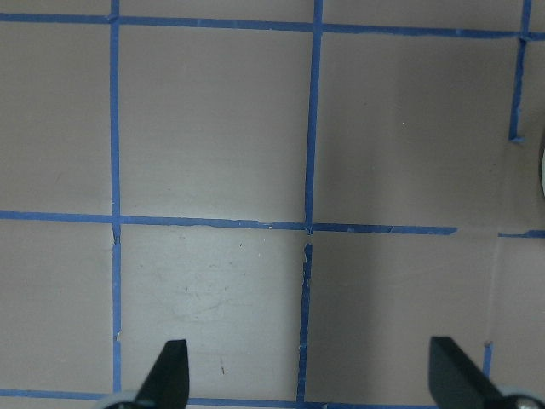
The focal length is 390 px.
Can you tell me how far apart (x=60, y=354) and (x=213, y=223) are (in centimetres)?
26.5

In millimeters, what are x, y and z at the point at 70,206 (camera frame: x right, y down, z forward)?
(-253, 1, 488)

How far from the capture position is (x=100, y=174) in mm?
484

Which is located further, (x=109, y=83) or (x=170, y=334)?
(x=170, y=334)

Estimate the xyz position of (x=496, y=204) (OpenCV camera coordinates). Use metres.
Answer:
(0.275, -0.002, 0.488)

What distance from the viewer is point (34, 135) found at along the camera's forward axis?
47.8 centimetres

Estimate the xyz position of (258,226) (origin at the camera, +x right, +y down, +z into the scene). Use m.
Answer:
(-0.020, 0.025, 0.491)

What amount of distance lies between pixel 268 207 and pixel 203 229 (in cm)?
8.6

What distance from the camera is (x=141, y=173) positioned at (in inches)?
19.03

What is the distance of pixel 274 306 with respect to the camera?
0.503 meters

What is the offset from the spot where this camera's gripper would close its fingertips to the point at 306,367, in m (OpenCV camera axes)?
(0.028, 0.152, 0.353)

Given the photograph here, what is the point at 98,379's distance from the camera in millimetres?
515

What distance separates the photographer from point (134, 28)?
0.463m

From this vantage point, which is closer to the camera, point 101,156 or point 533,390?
point 101,156

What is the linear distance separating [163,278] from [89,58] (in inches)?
10.99

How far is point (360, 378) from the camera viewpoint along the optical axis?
0.515 metres

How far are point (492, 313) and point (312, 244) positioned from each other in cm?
24.9

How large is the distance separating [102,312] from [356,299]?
12.76 inches

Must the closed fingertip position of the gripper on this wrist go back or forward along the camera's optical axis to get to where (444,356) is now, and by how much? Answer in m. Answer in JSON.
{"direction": "back", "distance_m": 0.030}

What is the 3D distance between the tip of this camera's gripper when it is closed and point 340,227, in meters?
0.340

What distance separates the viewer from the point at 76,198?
19.18 inches

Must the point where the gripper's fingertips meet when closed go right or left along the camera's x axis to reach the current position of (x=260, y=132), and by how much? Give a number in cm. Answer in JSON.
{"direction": "left", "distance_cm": 3.0}

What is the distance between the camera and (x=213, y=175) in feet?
1.588

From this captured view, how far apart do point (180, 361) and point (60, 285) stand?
1.447 feet
